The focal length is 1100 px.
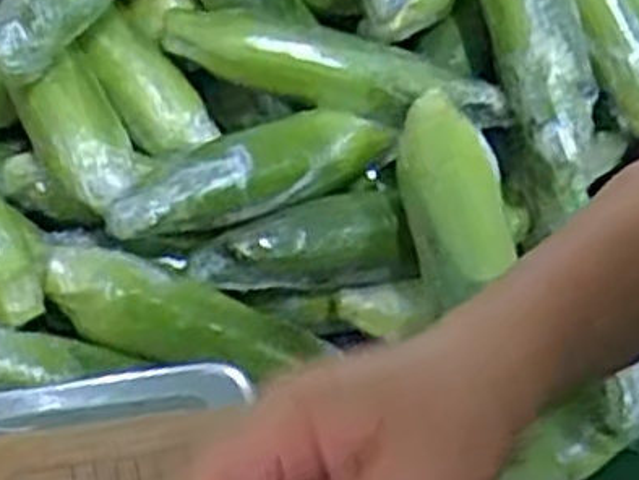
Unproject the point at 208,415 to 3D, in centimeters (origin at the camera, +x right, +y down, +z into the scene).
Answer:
(-4.2, 6.6, 41.2)

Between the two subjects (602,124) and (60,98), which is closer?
(60,98)

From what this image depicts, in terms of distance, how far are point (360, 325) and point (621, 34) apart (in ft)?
0.922

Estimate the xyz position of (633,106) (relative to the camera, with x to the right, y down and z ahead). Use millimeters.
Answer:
(219, -94, 811)

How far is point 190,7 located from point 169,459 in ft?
1.422

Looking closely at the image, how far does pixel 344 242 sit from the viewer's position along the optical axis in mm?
714

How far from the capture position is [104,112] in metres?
0.692

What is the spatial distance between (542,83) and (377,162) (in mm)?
118

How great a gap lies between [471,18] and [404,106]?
13.3cm

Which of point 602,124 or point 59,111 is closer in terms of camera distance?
point 59,111

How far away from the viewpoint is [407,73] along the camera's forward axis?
0.743 meters

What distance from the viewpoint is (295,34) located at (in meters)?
0.725

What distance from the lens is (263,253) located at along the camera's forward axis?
689mm

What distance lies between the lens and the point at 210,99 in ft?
2.531

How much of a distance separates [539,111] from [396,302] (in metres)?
0.155

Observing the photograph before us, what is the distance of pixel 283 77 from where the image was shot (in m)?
0.727

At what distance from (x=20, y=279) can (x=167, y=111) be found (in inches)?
6.64

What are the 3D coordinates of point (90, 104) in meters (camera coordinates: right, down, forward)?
(-0.143, -0.085, 0.675)

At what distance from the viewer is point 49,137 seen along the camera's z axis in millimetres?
653

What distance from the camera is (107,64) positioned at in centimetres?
72.7
